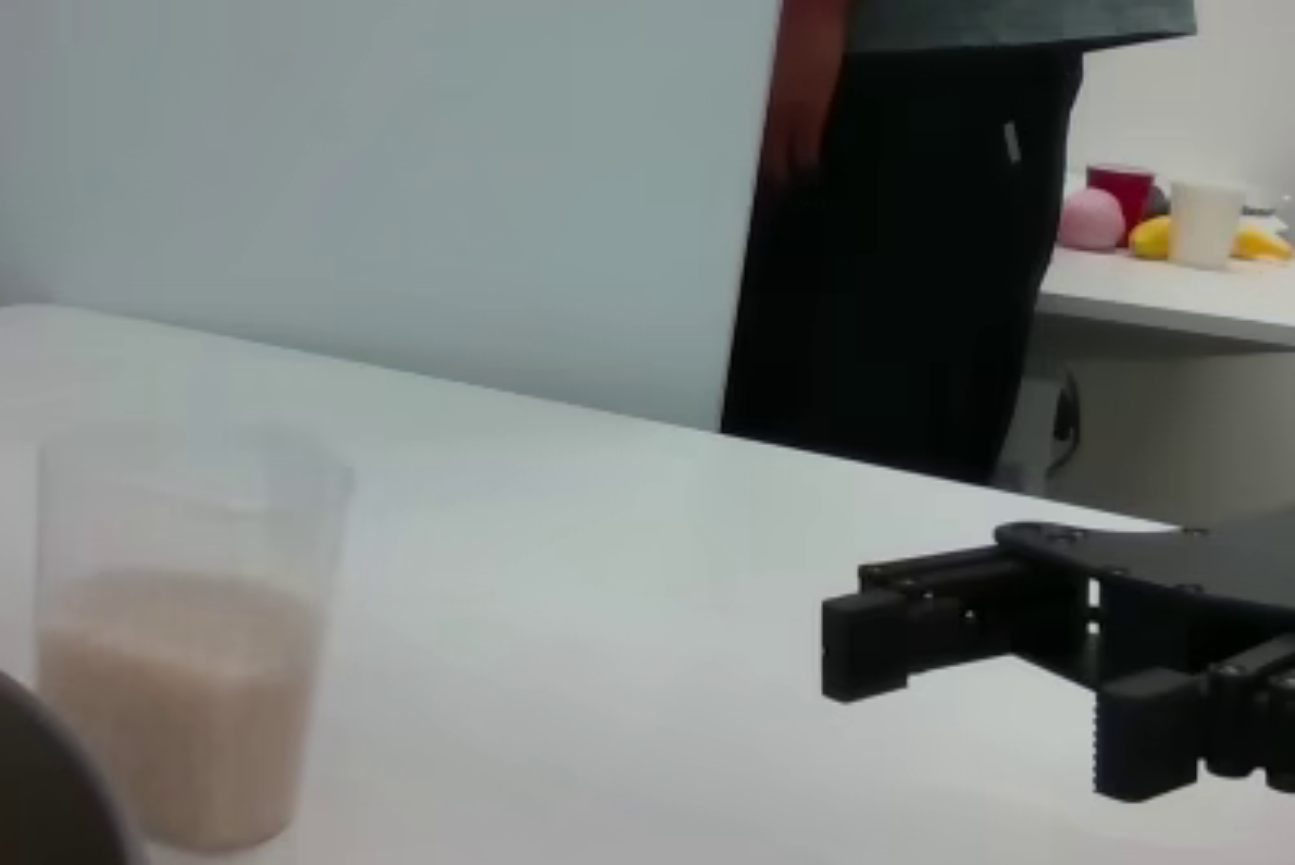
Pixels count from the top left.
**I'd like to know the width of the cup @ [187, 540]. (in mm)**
Best guess: 59 millimeters.

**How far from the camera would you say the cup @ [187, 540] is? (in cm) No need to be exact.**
That's 39 centimeters.

